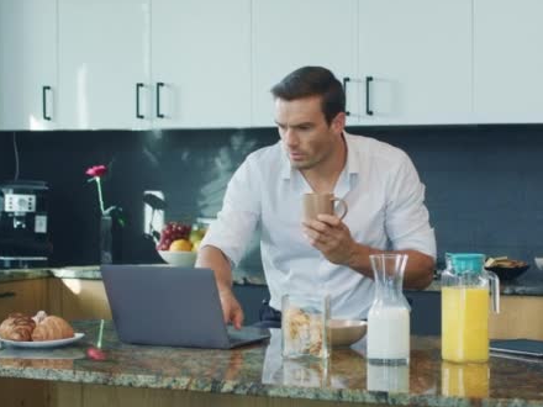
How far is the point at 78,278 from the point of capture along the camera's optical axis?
178 inches

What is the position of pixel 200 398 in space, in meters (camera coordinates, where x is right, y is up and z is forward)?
(-0.15, -0.41, 2.32)

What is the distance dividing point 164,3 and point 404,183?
73.4 inches

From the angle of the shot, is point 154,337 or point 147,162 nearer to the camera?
point 154,337

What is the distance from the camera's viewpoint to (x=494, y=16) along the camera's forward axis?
4.08 m

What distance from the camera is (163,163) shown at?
502 cm

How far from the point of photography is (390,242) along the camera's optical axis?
320 centimetres

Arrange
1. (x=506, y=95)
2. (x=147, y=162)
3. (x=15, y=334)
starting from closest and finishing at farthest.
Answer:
(x=15, y=334)
(x=506, y=95)
(x=147, y=162)

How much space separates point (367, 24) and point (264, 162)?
1264mm

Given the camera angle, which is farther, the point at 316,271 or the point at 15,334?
the point at 316,271

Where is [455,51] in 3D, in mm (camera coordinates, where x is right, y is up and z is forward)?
(684, 565, 4119)

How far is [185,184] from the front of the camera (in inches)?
196

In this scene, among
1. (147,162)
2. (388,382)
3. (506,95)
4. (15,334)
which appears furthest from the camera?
(147,162)

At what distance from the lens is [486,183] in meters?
4.46

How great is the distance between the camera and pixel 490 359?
2239 millimetres

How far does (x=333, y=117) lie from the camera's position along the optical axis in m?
2.95

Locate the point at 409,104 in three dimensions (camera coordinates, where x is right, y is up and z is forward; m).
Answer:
(0.52, 0.37, 4.18)

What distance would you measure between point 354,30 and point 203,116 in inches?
28.2

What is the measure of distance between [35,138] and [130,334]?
9.93 feet

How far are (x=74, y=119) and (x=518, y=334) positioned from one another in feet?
6.86

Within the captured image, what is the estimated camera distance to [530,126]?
4.33m

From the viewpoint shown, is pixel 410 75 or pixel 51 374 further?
pixel 410 75

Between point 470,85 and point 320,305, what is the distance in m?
2.11
